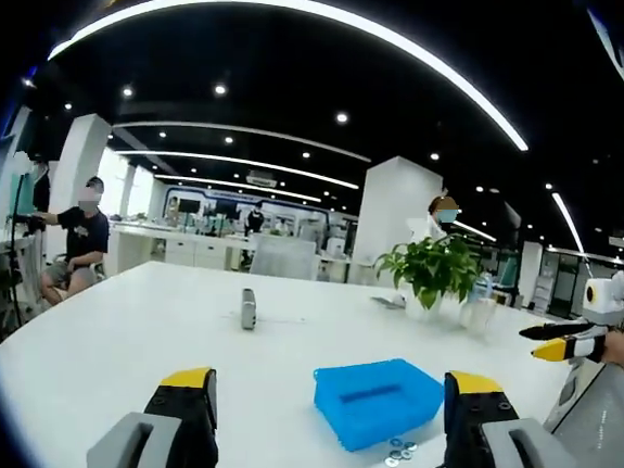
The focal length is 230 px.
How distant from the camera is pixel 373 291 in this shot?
45.42 inches

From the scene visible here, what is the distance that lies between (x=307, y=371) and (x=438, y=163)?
12.279 ft

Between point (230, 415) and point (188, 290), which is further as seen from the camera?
point (188, 290)

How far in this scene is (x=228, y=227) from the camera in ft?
17.420

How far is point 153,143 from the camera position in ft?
12.472

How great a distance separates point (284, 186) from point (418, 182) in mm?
3234

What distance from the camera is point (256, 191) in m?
5.479

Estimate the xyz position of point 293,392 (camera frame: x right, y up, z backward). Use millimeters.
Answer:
(-33, -234, -283)

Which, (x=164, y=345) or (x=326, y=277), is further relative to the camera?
(x=326, y=277)

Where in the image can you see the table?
(137, 350)

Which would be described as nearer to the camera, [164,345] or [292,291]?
[164,345]

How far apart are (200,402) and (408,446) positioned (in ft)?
0.888

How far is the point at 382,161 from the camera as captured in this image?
12.331 ft

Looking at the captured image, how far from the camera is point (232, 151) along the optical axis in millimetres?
4484

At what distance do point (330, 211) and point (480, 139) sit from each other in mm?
3676

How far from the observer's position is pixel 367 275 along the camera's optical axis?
3.210 meters

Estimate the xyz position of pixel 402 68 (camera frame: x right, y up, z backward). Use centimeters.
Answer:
(81.5, 165.8, -169.2)

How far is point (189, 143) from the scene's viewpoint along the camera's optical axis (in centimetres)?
402.8
